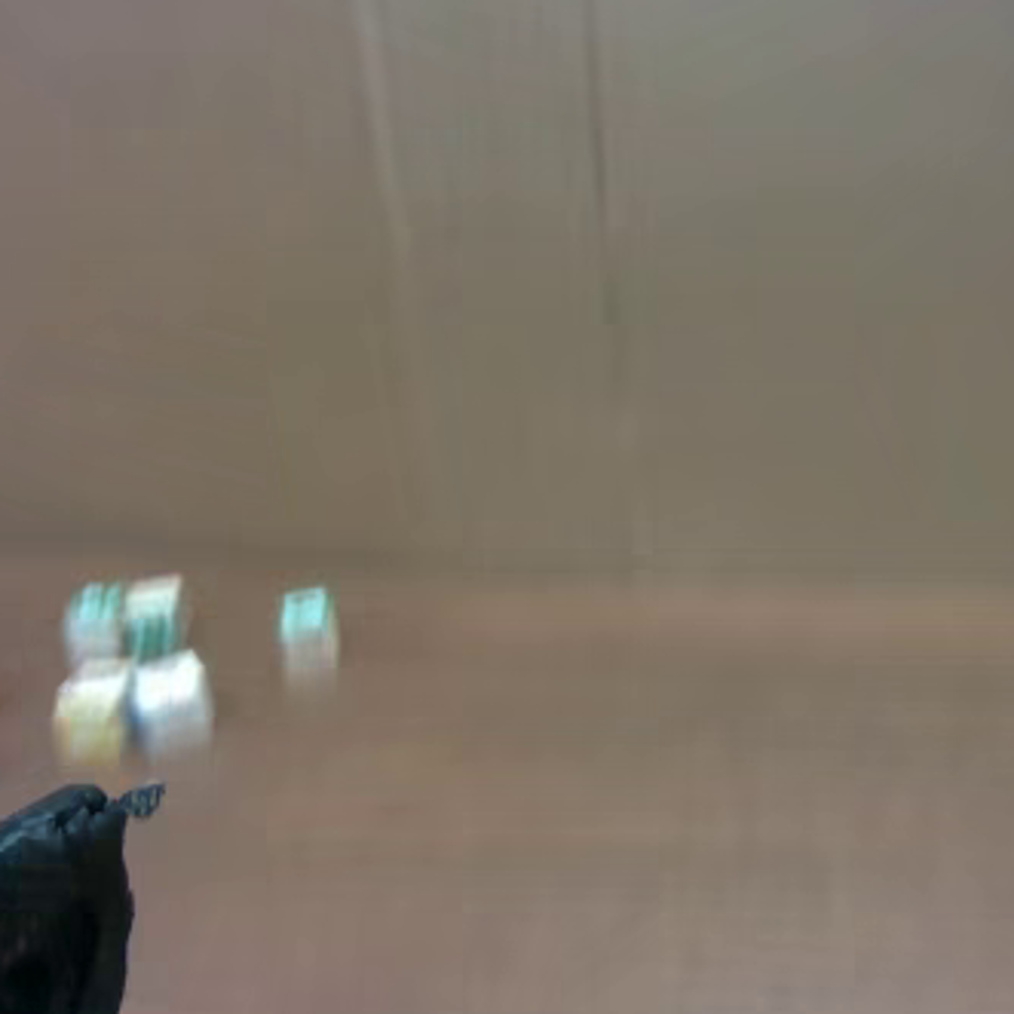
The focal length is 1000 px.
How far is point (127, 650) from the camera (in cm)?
60.3
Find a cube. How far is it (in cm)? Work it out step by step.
Position in the image: (173, 681)
Edges: (161, 662), (180, 749)
Span in the image = √((180 − 161)² + (749 − 662)²) = 89 px
Real span ≈ 4.6 cm
Distance from the camera = focal length × real span ÷ span in the image = 1000 × 4.6 ÷ 89 = 51.7 cm
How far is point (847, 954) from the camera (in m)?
0.351
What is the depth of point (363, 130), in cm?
61.2
